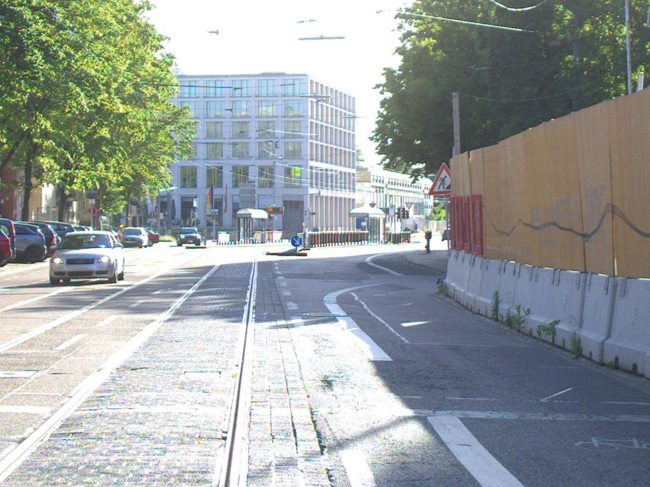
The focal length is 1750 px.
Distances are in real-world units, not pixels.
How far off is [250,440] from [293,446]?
0.44 m

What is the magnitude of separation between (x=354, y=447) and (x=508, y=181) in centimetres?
1943

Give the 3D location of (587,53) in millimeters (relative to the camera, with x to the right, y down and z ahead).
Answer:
(8136, -5860, 54445)

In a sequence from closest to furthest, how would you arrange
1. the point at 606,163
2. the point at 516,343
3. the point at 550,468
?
the point at 550,468, the point at 606,163, the point at 516,343

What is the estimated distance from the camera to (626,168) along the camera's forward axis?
2006 cm

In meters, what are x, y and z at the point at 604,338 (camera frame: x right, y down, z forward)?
(3.31, 1.12, 20.78)

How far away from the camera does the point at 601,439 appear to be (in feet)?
41.6

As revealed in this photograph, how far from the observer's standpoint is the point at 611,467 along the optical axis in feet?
36.7

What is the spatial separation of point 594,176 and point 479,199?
46.6 feet

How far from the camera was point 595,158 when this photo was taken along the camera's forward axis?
21996 mm

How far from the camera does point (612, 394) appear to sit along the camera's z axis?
638 inches

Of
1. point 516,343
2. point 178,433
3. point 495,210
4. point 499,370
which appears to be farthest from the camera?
point 495,210

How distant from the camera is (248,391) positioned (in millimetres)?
15691

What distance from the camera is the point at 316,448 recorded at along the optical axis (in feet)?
38.5

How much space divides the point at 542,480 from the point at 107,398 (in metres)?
5.45

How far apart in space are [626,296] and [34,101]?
1868 inches

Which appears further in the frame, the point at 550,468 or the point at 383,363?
the point at 383,363

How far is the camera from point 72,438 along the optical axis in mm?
12149

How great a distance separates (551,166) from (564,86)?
2820 cm

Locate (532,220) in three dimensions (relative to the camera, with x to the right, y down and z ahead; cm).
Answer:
(333, -37, 2812)

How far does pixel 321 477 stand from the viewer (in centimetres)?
1051

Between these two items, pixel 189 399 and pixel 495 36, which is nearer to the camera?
pixel 189 399

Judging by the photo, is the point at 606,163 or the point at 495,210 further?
the point at 495,210
